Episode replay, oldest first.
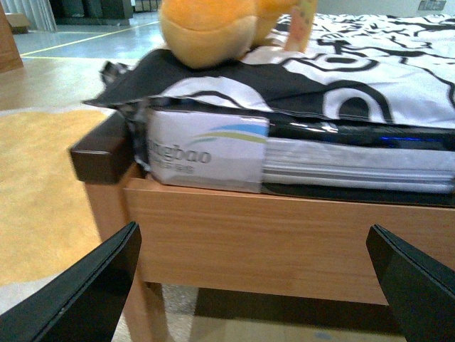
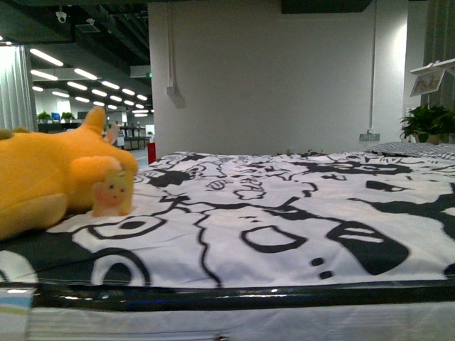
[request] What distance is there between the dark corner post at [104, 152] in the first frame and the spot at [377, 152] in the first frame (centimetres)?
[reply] 24.3
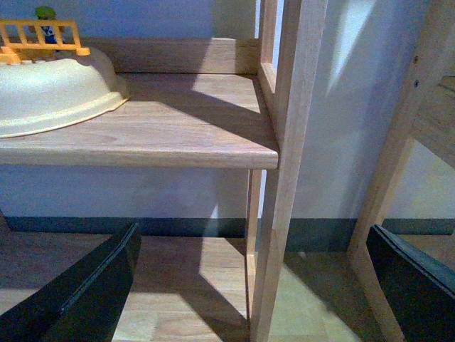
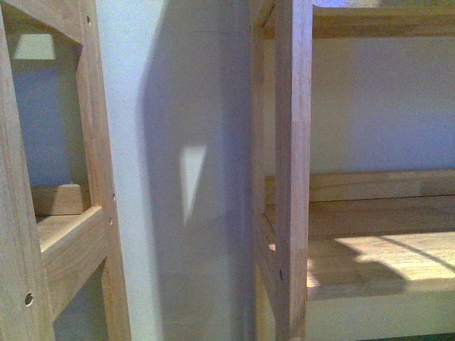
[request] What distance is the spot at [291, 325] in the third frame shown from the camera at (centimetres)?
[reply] 59.6
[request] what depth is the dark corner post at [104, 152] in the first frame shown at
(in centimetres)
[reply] 25.1
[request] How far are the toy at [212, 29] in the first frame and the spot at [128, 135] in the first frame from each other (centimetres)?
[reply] 13.0
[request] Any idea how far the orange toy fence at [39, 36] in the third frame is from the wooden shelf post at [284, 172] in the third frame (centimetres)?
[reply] 28.4
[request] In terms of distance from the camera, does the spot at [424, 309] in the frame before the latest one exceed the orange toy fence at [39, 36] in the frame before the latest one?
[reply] No
